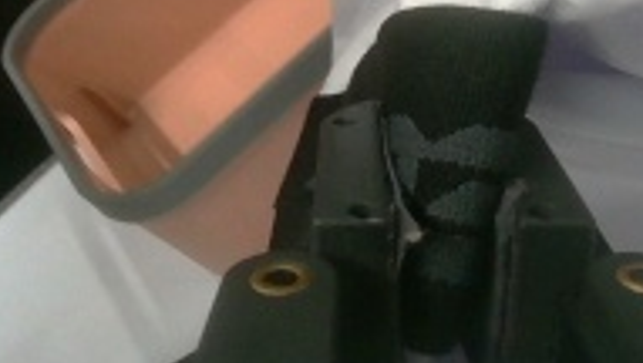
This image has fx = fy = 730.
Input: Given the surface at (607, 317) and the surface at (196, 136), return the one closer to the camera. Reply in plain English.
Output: The surface at (607, 317).
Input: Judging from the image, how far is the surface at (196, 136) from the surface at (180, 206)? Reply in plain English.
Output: Somewhere around 14.5 cm.
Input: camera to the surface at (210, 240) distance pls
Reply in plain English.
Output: The camera is 31.0 cm from the surface at (210, 240).
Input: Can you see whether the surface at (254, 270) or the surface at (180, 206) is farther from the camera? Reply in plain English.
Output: Looks like the surface at (180, 206).
